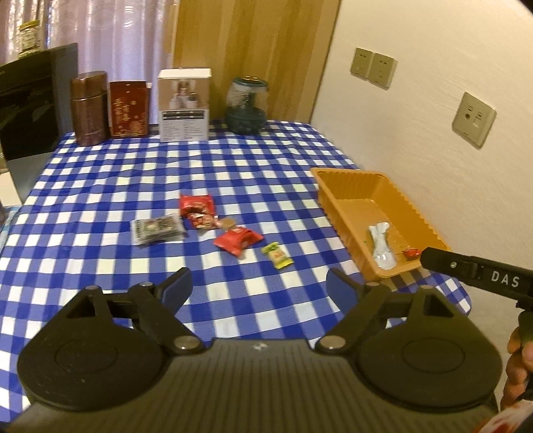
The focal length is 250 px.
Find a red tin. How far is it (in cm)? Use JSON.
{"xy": [129, 109], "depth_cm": 56.1}
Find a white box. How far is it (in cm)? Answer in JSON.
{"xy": [184, 105], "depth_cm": 57.5}
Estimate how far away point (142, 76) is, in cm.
124.6
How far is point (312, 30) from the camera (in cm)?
65.0
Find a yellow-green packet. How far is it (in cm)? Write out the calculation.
Pixel: (277, 255)
Edges: (268, 244), (286, 267)
Span in the image = sqrt((286 - 268)^2 + (267 - 244)^2) = 29 px
True span ≈ 4.7 cm
Distance from the camera = focal length * true span / span in the image = 250 * 4.7 / 29 = 40.5 cm
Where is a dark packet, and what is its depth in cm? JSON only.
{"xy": [156, 230], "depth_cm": 36.7}
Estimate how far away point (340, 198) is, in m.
0.54
